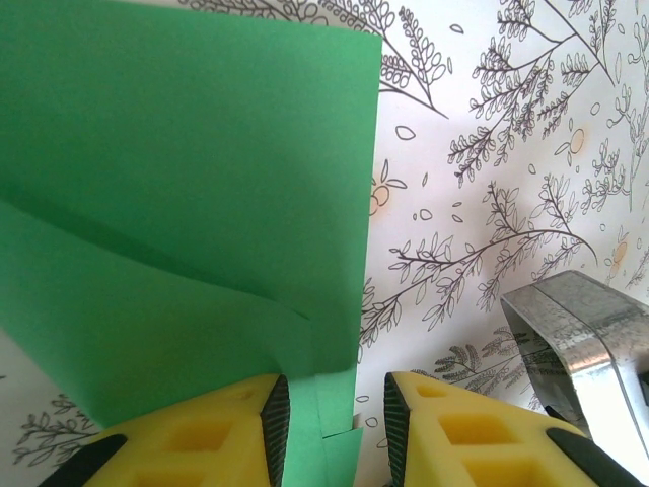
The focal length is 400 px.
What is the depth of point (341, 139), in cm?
8.0
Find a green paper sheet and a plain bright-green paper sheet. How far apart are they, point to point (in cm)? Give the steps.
Green paper sheet: at (210, 137), depth: about 6.6 cm
Plain bright-green paper sheet: at (186, 151), depth: about 6.5 cm
Difference across the image: about 0.5 cm
Depth difference = 6.6 - 6.5 = 0.1 cm
Total distance = sqrt(difference across the image^2 + depth difference^2) = sqrt(0.5^2 + 0.1^2) = 0.5 cm
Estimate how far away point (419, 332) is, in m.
0.120
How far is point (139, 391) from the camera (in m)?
0.073
